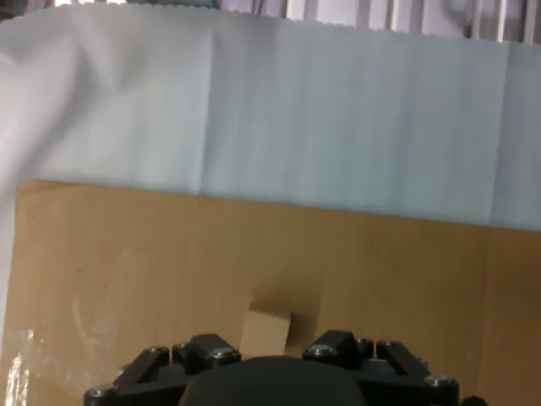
From the viewpoint of this photo, the spot at x=374, y=93 is 38 centimeters away.
From the look of it, the spot at x=221, y=301 is 37 centimeters from the camera.
The distance from the spot at x=451, y=365 to the spot at x=221, y=301 is 17 centimeters.
